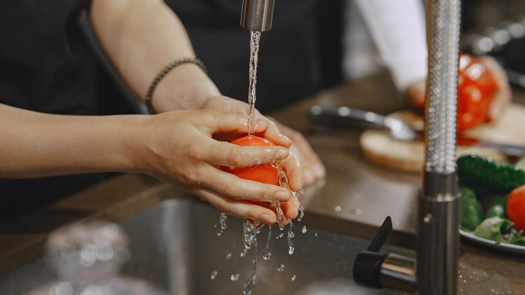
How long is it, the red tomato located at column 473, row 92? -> 0.087 m.
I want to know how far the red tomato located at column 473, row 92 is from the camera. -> 1.044 m.
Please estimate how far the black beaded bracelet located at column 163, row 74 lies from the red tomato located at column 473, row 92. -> 0.425 m.
